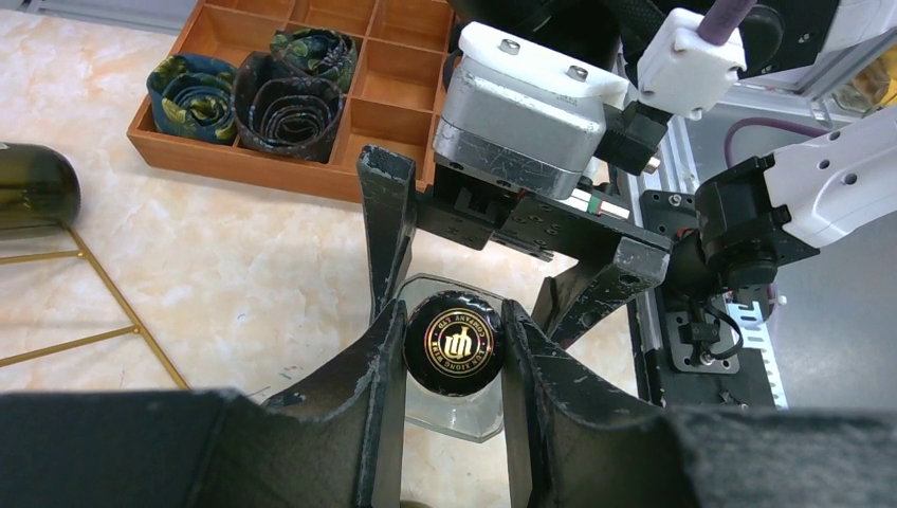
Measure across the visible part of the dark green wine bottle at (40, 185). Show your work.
Actual span ≈ 6.9 cm
Opposite edges: (40, 146), (40, 235)
Span in pixels = 235 − 146 = 89 px
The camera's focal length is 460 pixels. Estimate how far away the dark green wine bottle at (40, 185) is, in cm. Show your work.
Depth = focal length × actual span / span in pixels = 460 × 6.9 / 89 = 35.7 cm
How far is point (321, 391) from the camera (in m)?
0.08
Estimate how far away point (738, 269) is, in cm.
35.5
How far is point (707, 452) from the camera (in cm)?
3.4
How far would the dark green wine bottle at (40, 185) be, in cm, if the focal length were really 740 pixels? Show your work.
Depth = focal length × actual span / span in pixels = 740 × 6.9 / 89 = 57.4 cm
